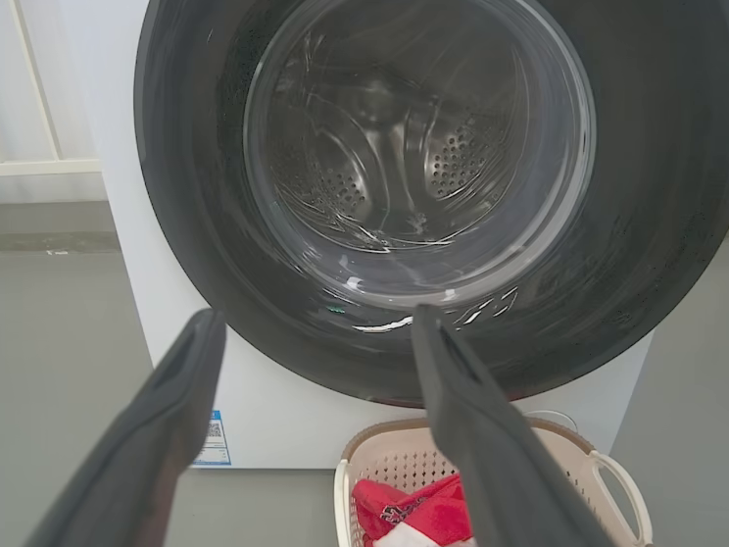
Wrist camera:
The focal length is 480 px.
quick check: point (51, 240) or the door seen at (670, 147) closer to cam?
the door seen at (670, 147)

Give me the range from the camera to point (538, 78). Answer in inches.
18.1 in

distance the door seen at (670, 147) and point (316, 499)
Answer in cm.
56.9 cm

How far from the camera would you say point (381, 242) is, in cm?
54.0 cm

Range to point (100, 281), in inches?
41.9 in

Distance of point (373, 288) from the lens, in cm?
53.3 cm

